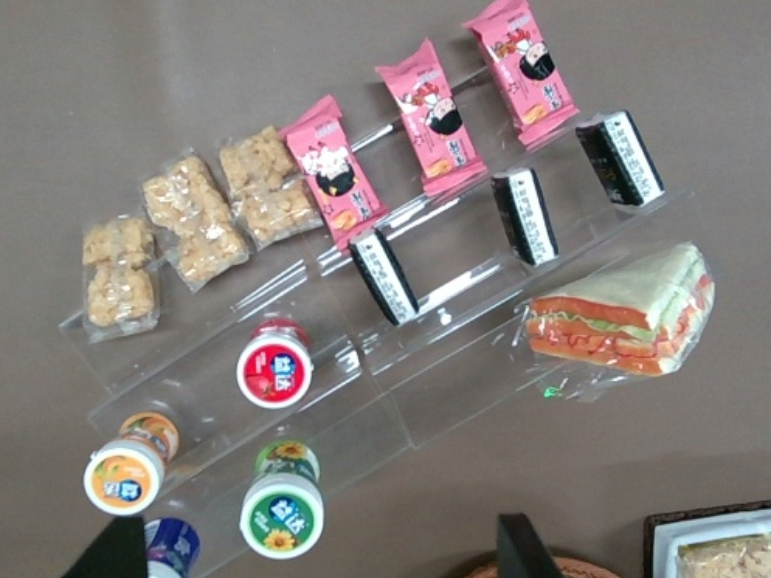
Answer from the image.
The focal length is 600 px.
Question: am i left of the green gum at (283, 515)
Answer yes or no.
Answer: no

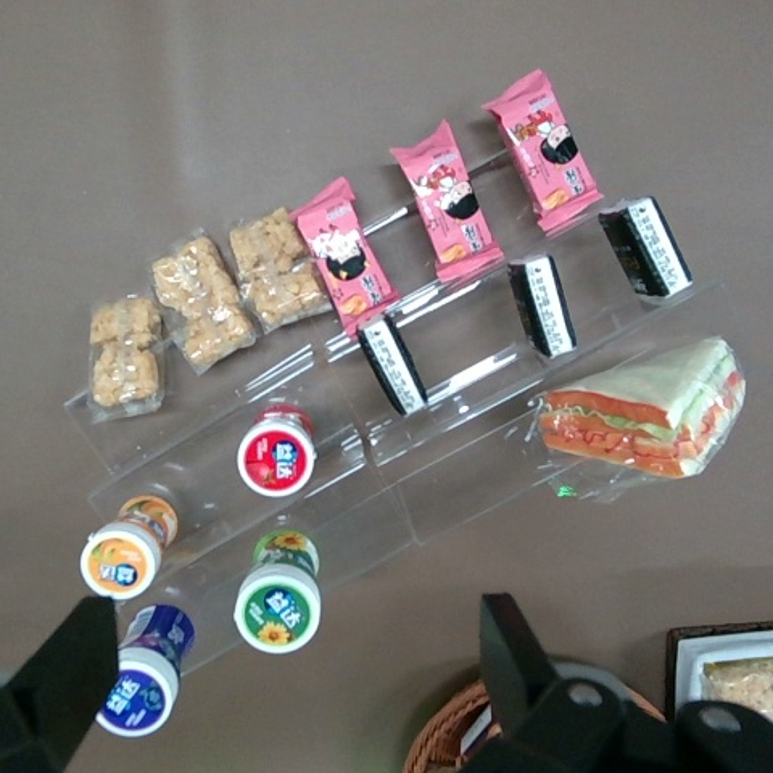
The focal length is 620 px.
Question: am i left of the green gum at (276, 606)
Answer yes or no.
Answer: no

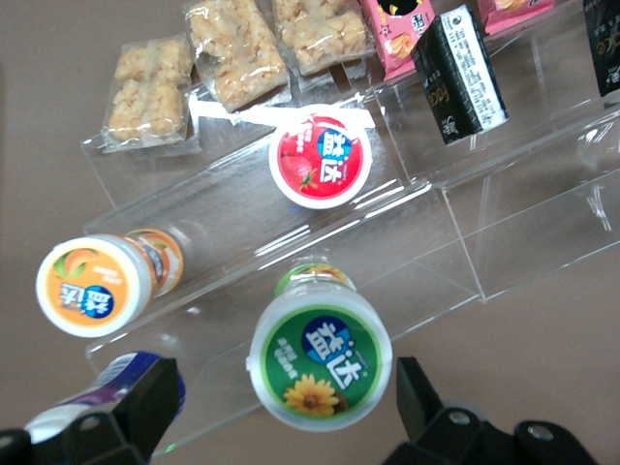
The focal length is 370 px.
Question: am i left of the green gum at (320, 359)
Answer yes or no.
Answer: yes

